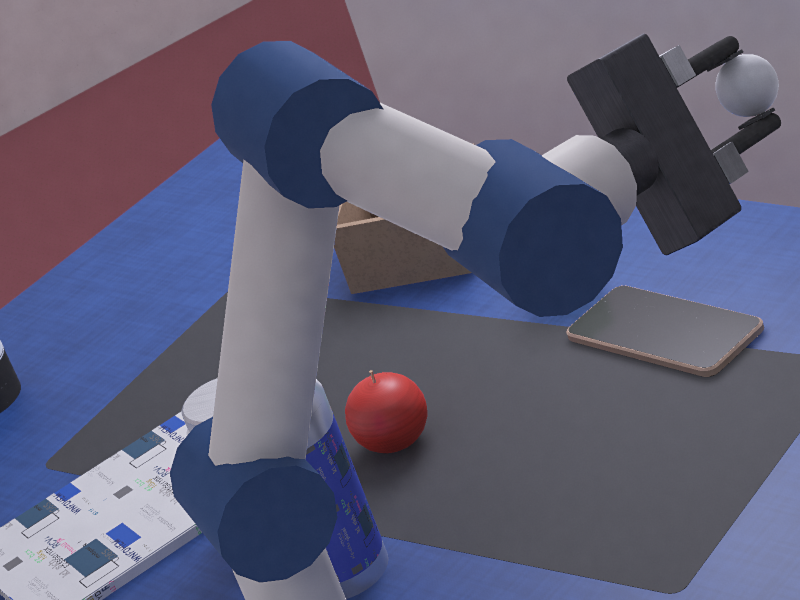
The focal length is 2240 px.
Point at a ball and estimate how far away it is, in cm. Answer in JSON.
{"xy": [747, 85], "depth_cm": 140.8}
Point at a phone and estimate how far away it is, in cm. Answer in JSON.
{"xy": [666, 330], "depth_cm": 171.3}
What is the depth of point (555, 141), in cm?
230.7
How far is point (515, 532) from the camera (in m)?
1.570
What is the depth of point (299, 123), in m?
1.253
